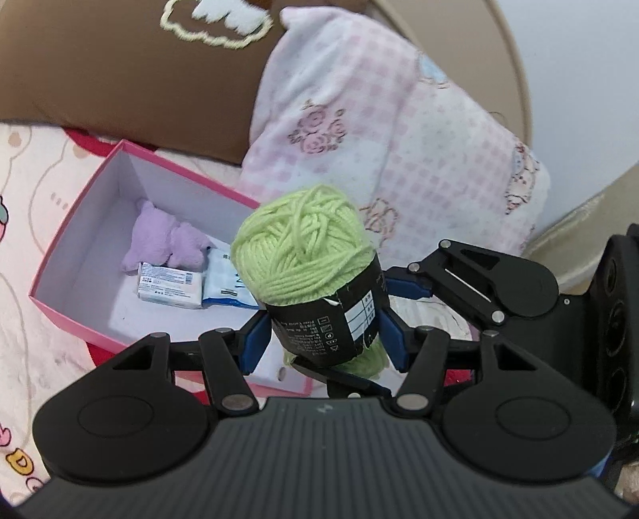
the light green ball near <304, 252> vs the purple plush toy near <160, 240> nearer ... the light green ball
camera proximity the brown pillow near <120, 80> vs the pink box near <80, 204> ... the pink box
the pink checked pillow near <399, 140> depth (from camera) ... 0.37 m
